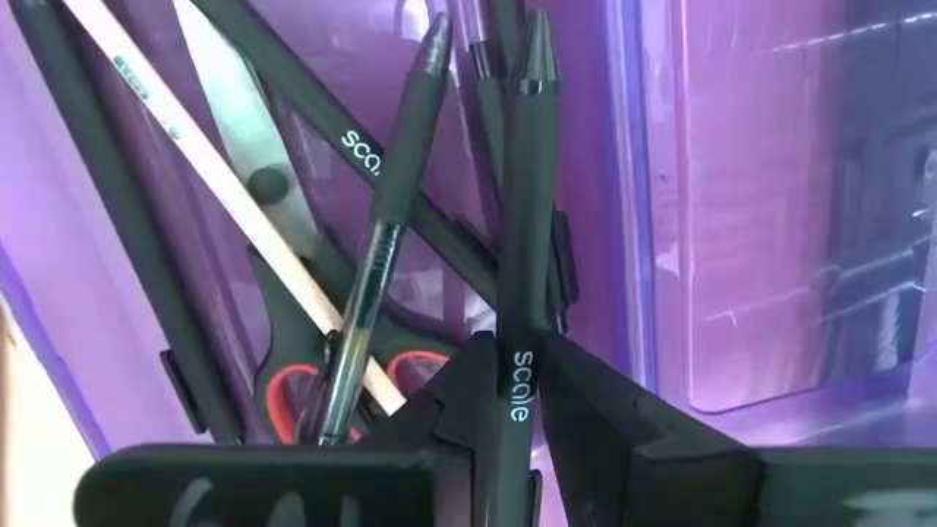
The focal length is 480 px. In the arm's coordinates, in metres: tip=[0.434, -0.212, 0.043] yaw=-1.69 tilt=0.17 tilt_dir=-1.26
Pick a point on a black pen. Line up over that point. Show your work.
Black pen: at (520, 220)
Going straight down, the gripper lands at: (488, 297)
Error right in the picture ≈ -0.003 m
Error up in the picture ≈ 0.031 m
Picture right, in the arm's axes = (cos(yaw), sin(yaw)) = (cos(-1.69), sin(-1.69)) = (-0.119, -0.993)
Picture up, in the arm's axes = (-sin(yaw), cos(yaw)) = (0.993, -0.119)
Move = error right * picture right + error up * picture up = -0.003 * (-0.119, -0.993) + 0.031 * (0.993, -0.119) = (0.031, -0.001) m
New position = tip + move = (0.434, -0.212) + (0.031, -0.001) = (0.465, -0.213) m
Length of the move = sqrt(0.031^2 + (-0.001)^2) = 0.031 m
Lined up before moving (within 0.02 m)? 0.031 >= 0.02, so no
